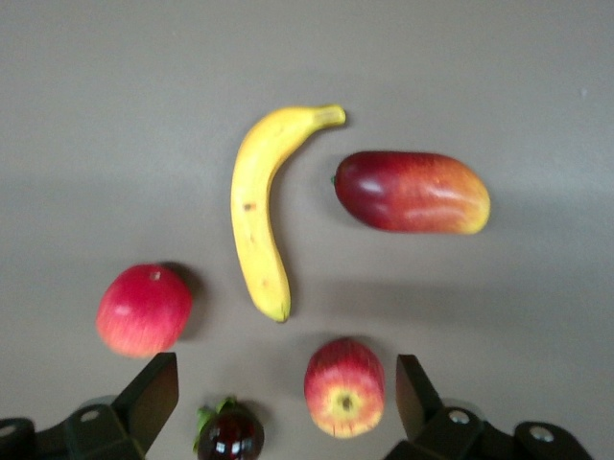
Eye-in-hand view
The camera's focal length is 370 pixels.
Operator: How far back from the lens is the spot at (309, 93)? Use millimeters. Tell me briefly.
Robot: The spot at (309, 93) sits 325 millimeters from the camera.
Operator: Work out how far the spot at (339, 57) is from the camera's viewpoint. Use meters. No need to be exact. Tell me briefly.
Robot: Looking through the camera, the spot at (339, 57) is about 0.32 meters away.
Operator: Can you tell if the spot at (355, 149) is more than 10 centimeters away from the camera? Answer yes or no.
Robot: yes
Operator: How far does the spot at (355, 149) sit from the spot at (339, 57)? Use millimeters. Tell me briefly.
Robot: Taking depth into account, the spot at (339, 57) and the spot at (355, 149) are 79 millimeters apart.
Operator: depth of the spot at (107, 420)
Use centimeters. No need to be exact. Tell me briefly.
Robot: From the lens, the spot at (107, 420) is about 10 centimeters away.
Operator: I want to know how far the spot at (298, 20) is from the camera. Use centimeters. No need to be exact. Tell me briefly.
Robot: The distance from the camera to the spot at (298, 20) is 32 centimeters.
